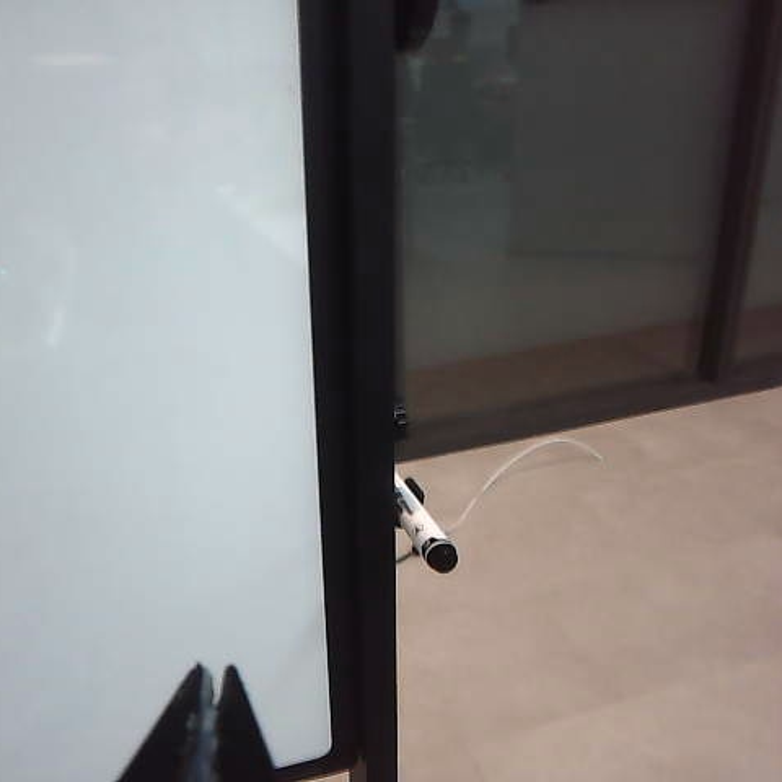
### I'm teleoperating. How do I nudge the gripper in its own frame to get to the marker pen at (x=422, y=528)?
right 7.2 cm, down 16.5 cm, forward 21.2 cm

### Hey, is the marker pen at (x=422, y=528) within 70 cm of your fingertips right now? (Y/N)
Y

